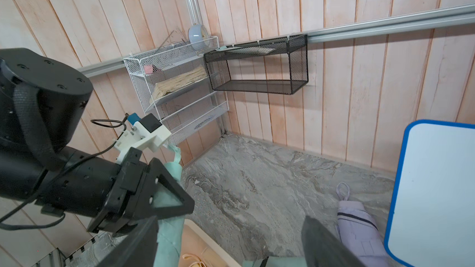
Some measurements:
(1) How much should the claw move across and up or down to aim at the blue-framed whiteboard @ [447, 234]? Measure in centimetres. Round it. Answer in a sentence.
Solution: Lining up the fingers on the blue-framed whiteboard @ [447, 234] means moving them 30cm right and 16cm down.
